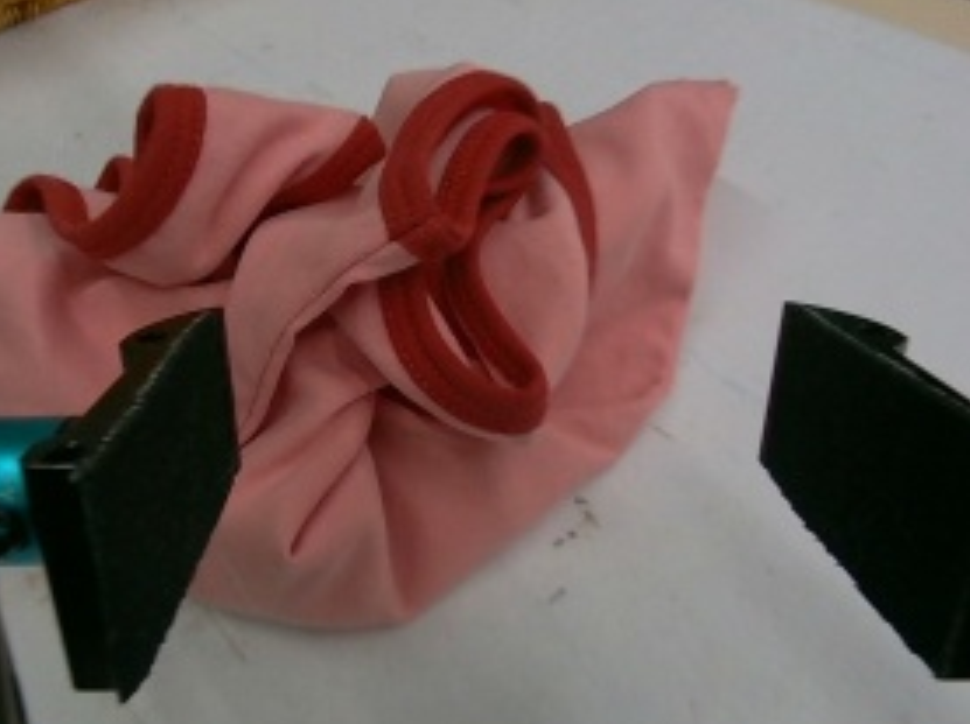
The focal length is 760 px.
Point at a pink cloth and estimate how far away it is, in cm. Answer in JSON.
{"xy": [439, 243], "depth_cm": 14.2}
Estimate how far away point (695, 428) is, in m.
0.192
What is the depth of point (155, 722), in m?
0.154
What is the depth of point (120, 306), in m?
0.171
